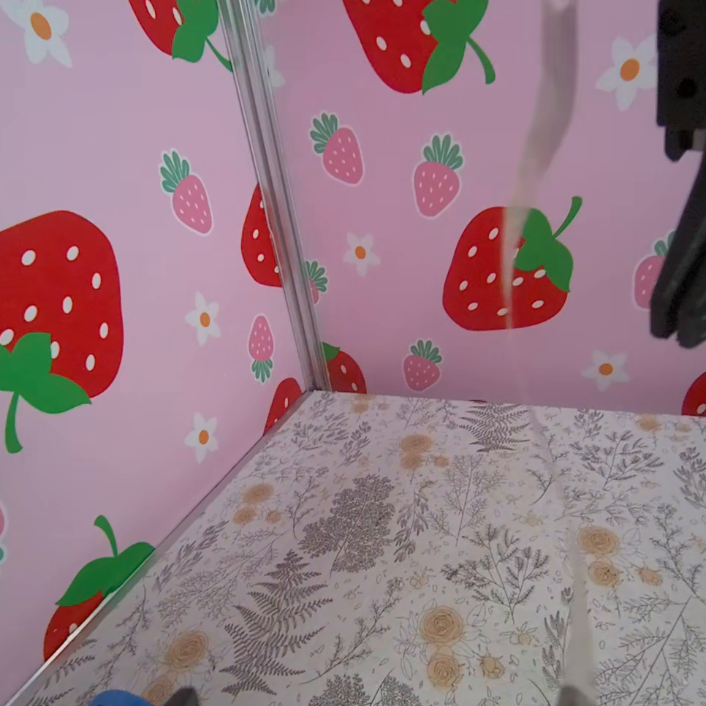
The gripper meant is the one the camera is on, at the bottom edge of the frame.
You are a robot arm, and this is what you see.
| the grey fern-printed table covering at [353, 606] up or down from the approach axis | down |
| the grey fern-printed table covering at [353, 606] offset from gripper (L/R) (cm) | 2.8 to the left |
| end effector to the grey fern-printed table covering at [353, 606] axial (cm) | 27.9 |
